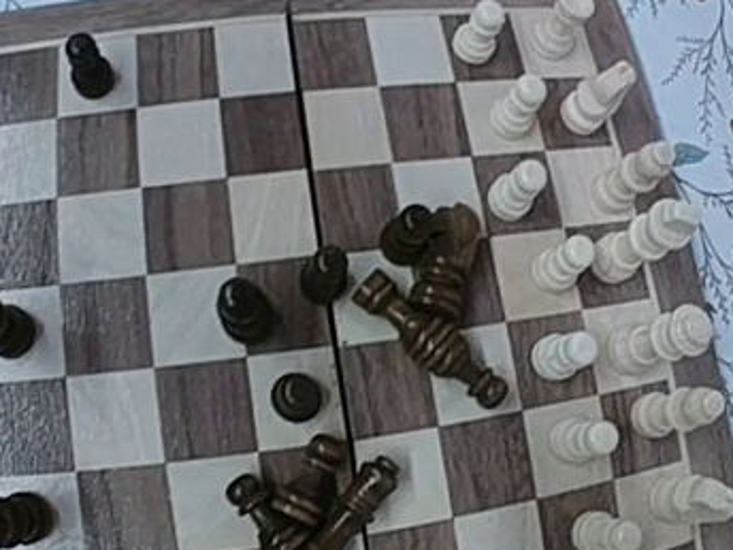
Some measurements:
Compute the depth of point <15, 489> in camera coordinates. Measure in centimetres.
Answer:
20.8 cm
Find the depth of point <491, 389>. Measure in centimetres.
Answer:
22.5 cm
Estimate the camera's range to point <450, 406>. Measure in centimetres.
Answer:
23.5 cm
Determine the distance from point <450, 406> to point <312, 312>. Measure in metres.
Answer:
0.055 m
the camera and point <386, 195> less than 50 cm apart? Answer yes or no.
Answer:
yes
